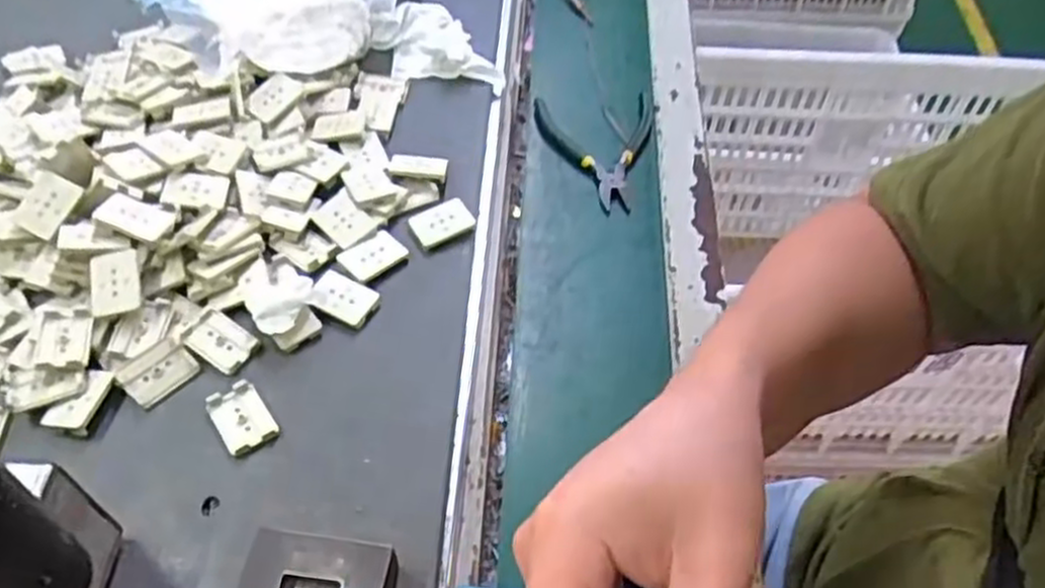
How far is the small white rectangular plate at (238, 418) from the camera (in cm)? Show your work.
Endpoints: (216, 392), (250, 452)
Real size ≈ 3.8 cm
Size in pixels = √((250 − 216)² + (452 − 392)²) = 69 px
Focal length ≈ 810 px
Distance = focal length × real size ÷ size in pixels = 810 × 3.8 ÷ 69 = 44.6 cm
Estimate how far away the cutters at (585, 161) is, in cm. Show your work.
Endpoints: (534, 120), (654, 120)
Real size ≈ 9.1 cm
Size in pixels = 654 − 534 = 120 px
Distance = focal length × real size ÷ size in pixels = 810 × 9.1 ÷ 120 = 61.4 cm
